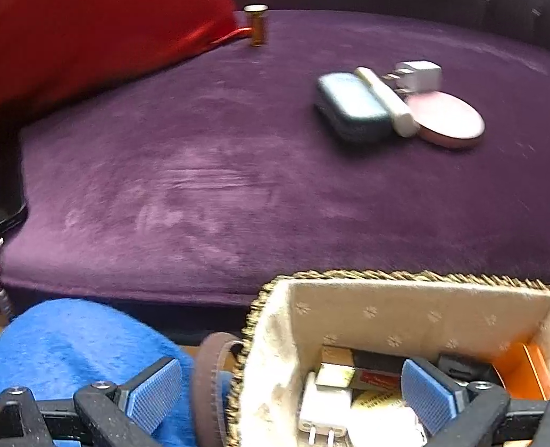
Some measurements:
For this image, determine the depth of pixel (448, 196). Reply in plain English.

Pixel (448, 196) lies at roughly 28.7 cm from the camera.

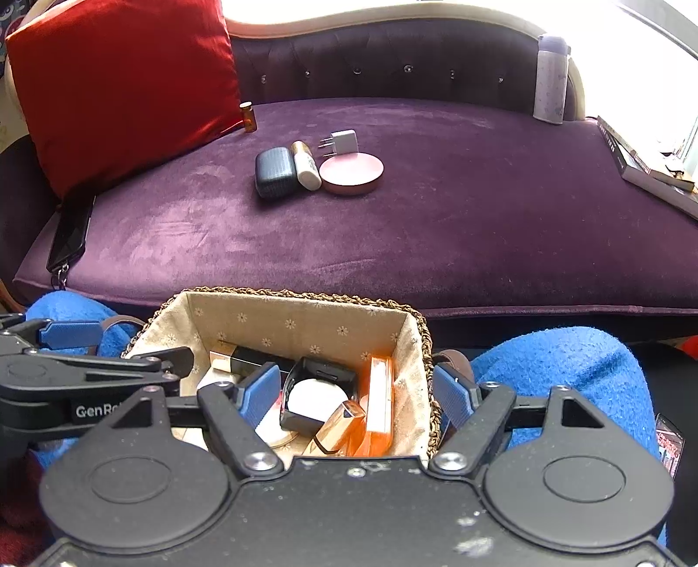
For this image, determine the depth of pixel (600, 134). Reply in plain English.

Pixel (600, 134) lies at roughly 47.9 cm from the camera.

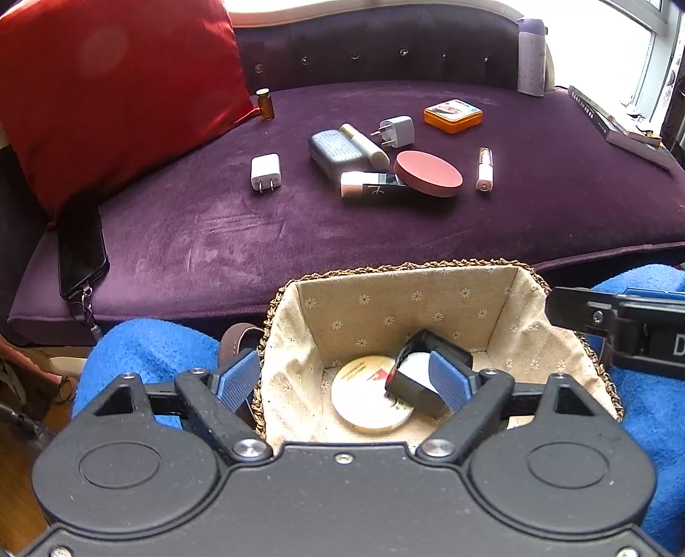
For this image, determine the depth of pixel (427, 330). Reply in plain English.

Pixel (427, 330) lies at roughly 29.1 cm from the camera.

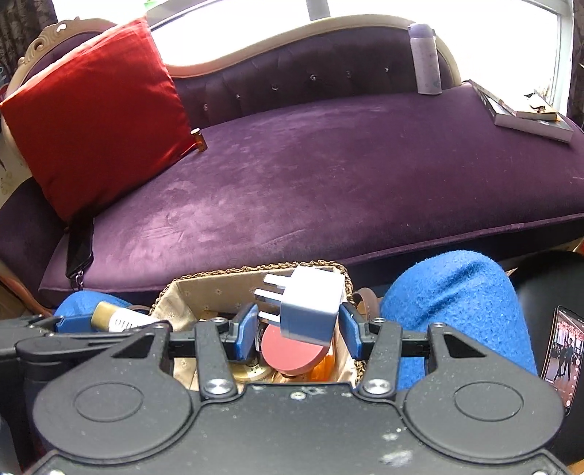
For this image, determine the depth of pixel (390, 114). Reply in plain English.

Pixel (390, 114) lies at roughly 48.2 cm from the camera.

